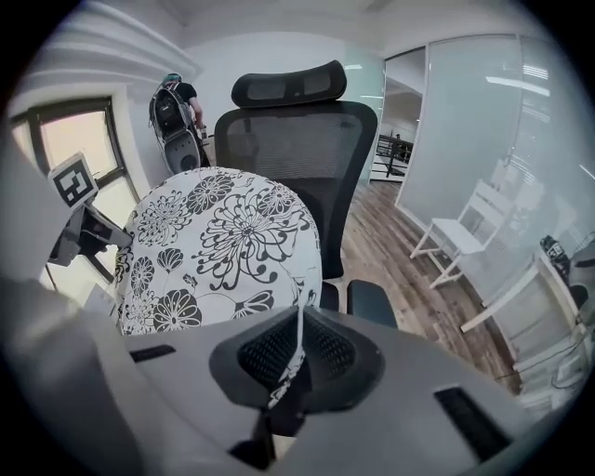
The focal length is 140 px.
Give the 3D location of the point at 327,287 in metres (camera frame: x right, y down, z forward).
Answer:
(0.091, 0.162, 0.457)

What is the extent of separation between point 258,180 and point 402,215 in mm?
2126

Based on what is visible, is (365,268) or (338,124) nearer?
(338,124)

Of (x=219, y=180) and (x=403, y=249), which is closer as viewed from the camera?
(x=219, y=180)

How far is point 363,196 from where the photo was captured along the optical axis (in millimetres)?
2111

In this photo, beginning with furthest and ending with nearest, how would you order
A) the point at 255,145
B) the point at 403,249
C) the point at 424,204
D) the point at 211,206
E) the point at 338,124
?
the point at 424,204, the point at 403,249, the point at 255,145, the point at 338,124, the point at 211,206

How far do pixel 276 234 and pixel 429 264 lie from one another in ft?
5.058

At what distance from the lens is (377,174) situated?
2.767m

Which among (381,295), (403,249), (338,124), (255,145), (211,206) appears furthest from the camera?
(403,249)

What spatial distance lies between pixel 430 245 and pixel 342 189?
1603 millimetres

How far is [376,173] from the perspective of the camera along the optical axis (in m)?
2.786

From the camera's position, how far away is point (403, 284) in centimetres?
92.3

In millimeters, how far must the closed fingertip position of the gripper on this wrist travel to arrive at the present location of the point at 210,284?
107

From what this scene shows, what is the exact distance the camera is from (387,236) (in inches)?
53.86

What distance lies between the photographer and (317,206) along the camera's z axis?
39.2 centimetres

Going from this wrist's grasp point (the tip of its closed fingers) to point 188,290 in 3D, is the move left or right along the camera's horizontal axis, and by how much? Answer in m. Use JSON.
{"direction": "left", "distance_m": 0.133}

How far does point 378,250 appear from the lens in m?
1.220

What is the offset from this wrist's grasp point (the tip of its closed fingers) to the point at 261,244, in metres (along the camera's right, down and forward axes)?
(-0.037, -0.048, 0.049)

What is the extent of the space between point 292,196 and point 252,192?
0.063m

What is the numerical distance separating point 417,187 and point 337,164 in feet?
6.032

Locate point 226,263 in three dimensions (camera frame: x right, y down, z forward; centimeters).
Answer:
(-8.7, 2.8, 15.3)

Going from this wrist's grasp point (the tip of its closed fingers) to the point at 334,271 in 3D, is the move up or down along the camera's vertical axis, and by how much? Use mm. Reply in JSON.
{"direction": "down", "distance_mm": 54}

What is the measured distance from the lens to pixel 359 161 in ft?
1.083

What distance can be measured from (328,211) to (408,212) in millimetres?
1934

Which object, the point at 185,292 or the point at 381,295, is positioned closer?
the point at 185,292

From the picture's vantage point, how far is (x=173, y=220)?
0.611ft

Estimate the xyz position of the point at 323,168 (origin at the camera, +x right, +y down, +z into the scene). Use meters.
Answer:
(0.061, -0.194, 0.358)
